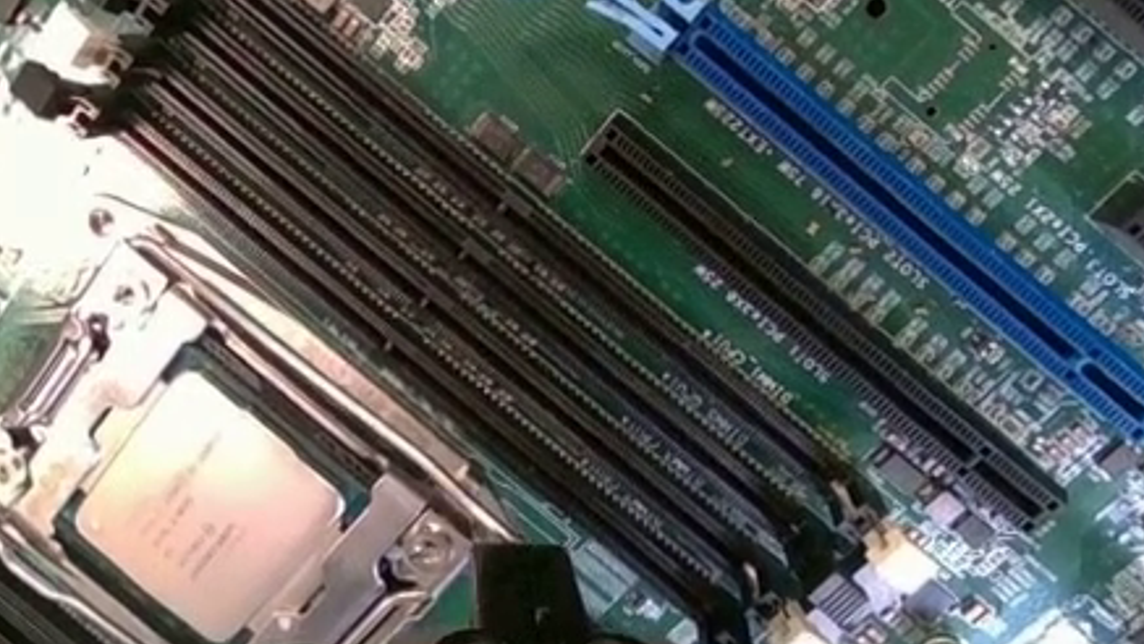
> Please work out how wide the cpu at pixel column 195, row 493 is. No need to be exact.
0.04 m
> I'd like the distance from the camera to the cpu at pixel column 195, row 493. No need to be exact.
0.19 m
